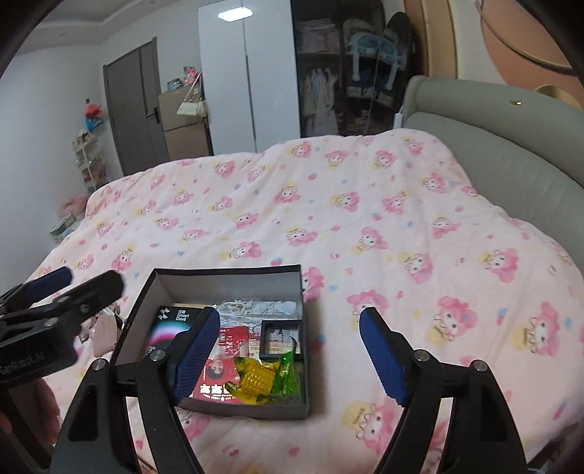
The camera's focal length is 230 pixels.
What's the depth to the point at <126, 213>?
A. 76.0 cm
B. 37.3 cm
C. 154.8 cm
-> A
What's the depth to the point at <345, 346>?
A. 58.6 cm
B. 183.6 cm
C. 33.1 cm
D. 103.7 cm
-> C
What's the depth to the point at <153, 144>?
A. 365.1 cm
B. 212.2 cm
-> B
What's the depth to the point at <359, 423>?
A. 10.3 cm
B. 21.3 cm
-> B
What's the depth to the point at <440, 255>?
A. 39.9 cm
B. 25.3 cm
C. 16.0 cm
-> A
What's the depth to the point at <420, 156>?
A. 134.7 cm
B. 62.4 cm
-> B
